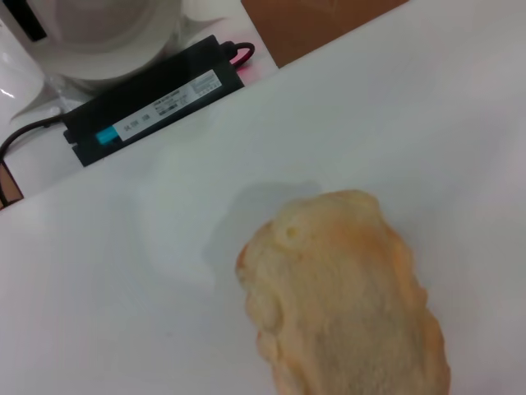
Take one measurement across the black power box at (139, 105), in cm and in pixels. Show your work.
Actual size ~ 23.5 cm
Edges: (69, 142), (230, 60)
Size in the image = sqrt((230 - 69)**2 + (142 - 60)**2) = 181 px
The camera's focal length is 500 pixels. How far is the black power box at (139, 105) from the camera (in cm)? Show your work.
Distance from the camera = focal length * actual size / size in the image = 500 * 23.5 / 181 = 64.9 cm
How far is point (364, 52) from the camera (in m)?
0.22
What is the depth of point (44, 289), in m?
0.19
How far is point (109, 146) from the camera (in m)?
0.62
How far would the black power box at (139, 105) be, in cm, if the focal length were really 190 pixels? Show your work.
Distance from the camera = focal length * actual size / size in the image = 190 * 23.5 / 181 = 24.7 cm
